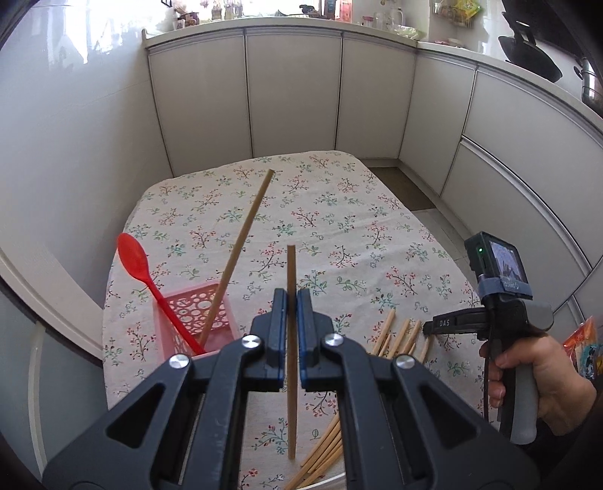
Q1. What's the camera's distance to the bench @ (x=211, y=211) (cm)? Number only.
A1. 44.8

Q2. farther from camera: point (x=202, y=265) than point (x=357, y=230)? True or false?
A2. false

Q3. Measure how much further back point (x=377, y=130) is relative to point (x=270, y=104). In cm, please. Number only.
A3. 17.1

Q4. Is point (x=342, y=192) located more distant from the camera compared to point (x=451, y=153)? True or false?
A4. false

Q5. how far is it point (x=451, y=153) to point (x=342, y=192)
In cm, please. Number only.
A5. 67.6

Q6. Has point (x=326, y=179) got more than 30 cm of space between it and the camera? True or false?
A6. true

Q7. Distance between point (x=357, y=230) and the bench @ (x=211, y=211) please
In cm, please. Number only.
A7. 28.5

